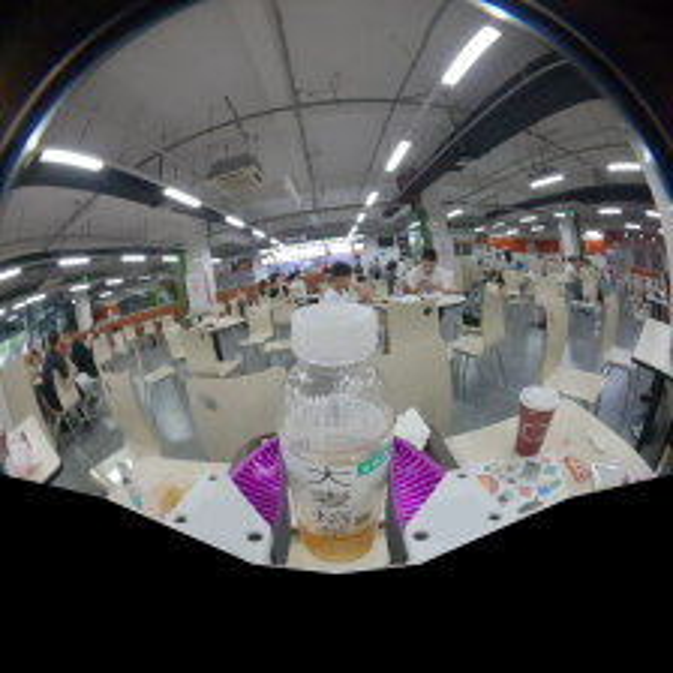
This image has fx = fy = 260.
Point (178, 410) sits 273.4 centimetres from the camera.
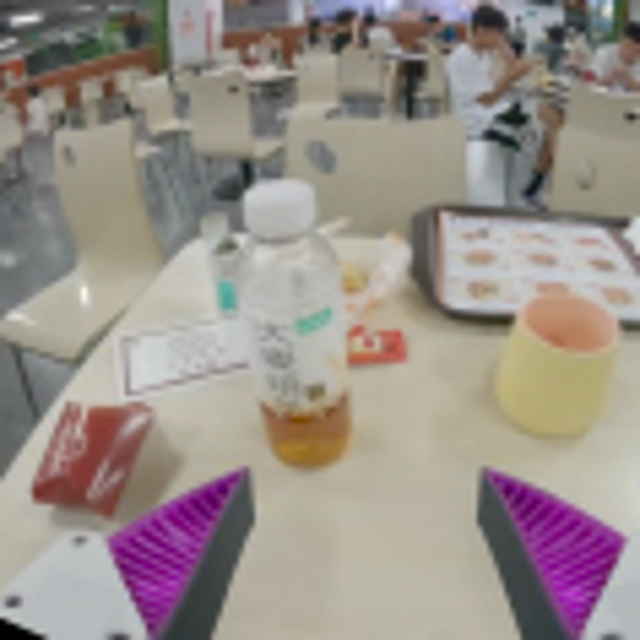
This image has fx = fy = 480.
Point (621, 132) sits 148.2 centimetres from the camera.
